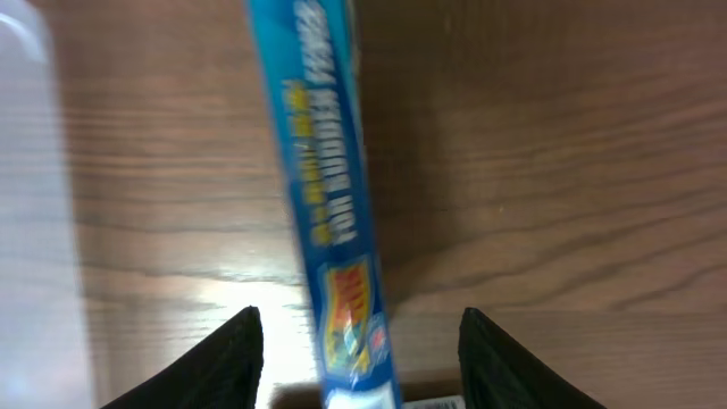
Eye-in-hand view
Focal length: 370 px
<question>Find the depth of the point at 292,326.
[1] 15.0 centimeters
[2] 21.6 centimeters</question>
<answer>2</answer>
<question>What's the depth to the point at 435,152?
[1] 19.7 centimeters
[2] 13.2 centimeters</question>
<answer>1</answer>
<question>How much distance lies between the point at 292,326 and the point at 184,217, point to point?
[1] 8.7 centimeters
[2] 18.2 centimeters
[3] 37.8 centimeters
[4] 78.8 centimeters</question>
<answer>1</answer>
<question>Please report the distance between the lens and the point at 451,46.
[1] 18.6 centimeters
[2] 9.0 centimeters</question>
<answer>1</answer>
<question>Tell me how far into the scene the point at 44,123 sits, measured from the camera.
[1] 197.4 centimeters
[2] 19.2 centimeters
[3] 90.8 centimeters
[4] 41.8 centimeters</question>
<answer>2</answer>
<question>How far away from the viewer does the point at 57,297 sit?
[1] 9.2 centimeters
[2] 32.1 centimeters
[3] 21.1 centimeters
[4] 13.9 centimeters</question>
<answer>3</answer>
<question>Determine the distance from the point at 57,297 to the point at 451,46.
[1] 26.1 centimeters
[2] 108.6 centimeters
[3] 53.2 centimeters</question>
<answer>1</answer>
